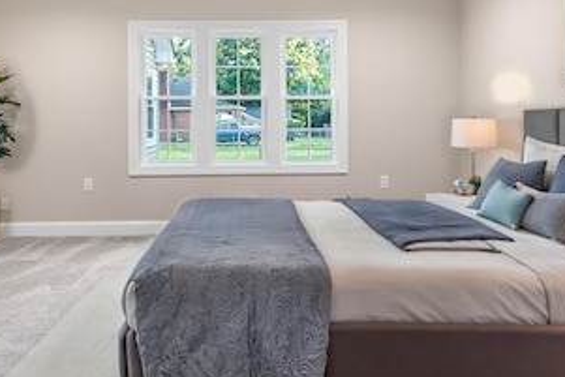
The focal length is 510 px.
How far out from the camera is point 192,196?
5.23 meters

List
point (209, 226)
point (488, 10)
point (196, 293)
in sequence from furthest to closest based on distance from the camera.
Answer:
point (488, 10) → point (209, 226) → point (196, 293)

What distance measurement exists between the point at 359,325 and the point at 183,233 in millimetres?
986

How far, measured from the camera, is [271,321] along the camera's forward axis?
2.04m

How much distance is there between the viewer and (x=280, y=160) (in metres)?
5.34

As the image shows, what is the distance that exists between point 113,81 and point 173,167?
1081mm

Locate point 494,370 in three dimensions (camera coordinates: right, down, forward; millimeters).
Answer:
(823, 698, 2178)

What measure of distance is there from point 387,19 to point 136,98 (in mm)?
2729

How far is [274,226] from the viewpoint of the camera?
9.32ft

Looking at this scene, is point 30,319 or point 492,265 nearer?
point 492,265

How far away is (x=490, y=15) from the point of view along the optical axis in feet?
15.1

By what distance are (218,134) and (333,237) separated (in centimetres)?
292

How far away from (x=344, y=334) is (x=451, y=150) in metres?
3.74

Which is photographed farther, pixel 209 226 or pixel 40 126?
pixel 40 126

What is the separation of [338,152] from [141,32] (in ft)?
7.88

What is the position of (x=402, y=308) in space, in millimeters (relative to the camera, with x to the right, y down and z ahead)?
(466, 461, 2138)

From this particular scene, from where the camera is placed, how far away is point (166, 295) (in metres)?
2.00

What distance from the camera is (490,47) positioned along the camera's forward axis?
4639 mm

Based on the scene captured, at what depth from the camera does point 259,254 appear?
7.37 ft

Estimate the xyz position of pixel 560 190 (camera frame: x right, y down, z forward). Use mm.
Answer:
(1508, -14, 2924)

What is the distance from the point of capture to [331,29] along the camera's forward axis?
515cm

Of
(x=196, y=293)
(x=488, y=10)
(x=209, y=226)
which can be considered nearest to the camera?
(x=196, y=293)

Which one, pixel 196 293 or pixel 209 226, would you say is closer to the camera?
pixel 196 293
